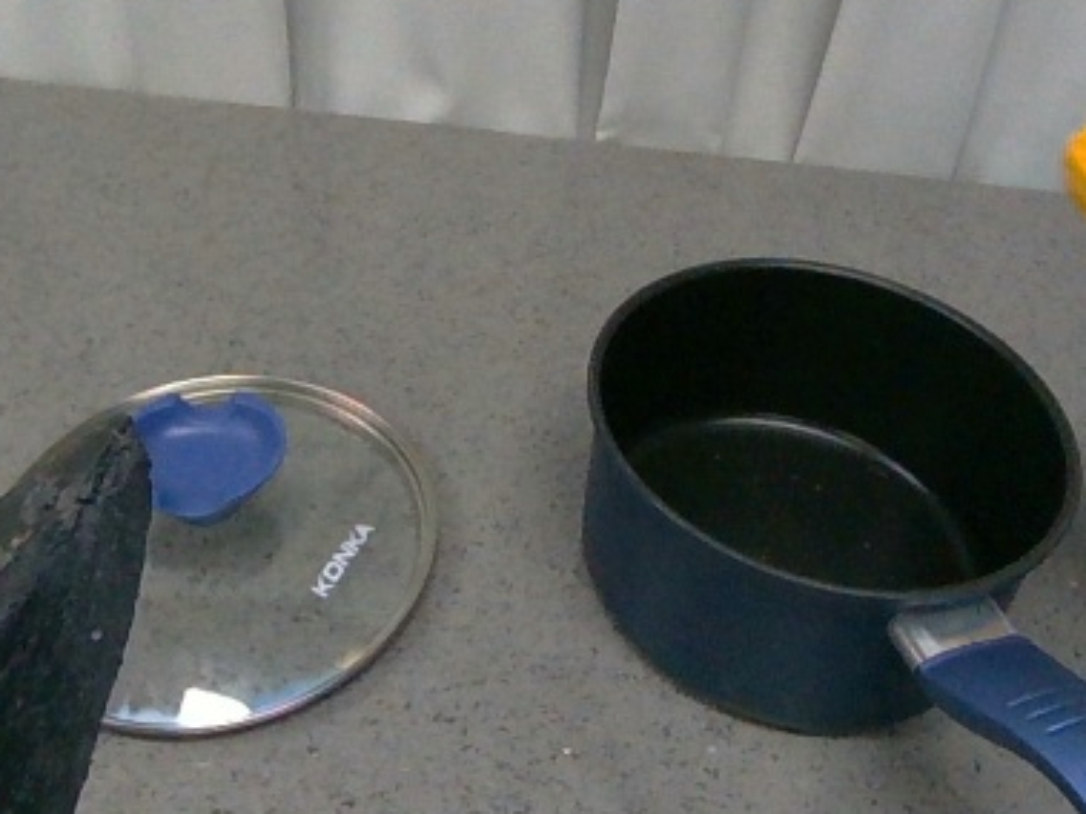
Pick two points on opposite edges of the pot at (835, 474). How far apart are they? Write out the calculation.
Real size ≈ 14.4 cm
Opposite edges: (866, 729), (1033, 373)
Apparent size = sqrt((1033 - 866)^2 + (729 - 373)^2) = 393 px
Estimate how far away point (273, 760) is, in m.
0.366
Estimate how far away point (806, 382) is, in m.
0.494
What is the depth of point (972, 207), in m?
0.687
